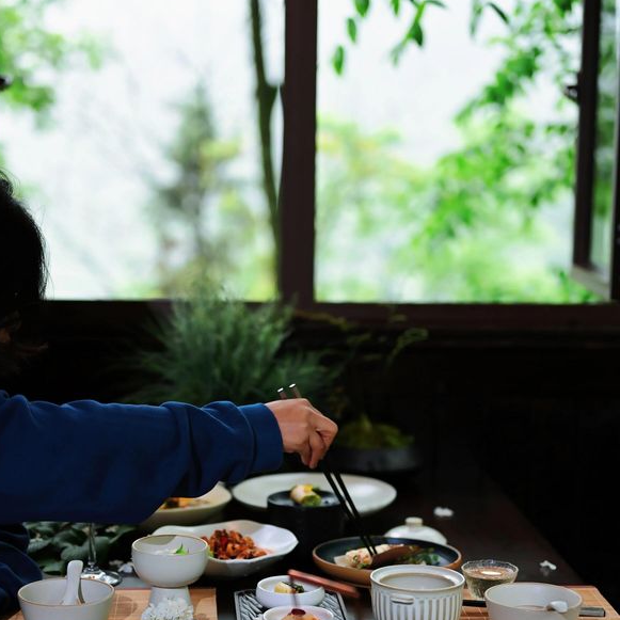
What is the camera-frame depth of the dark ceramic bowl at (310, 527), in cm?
190.5
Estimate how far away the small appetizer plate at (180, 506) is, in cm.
211.1
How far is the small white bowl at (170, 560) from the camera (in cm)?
164.6
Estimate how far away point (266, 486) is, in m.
2.32
